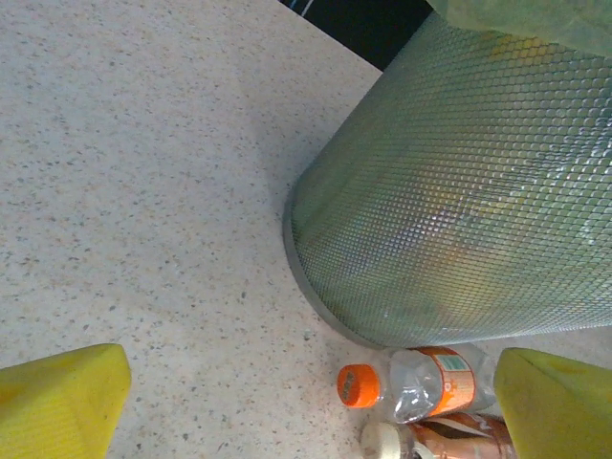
I'm wondering how far the spot at column 127, row 304 is from the orange-capped bottle located at column 420, row 382. Round it.
Answer: 9 inches
What is the true 3D distance from the spot at column 51, row 146 to the spot at column 562, row 218? Round it.
Answer: 13 inches
closer to camera: the orange-capped bottle located at column 420, row 382 or the spot at column 519, row 405?
Answer: the spot at column 519, row 405
Quick one: depth of the spot at column 127, row 304? Round it.
Answer: 10 inches
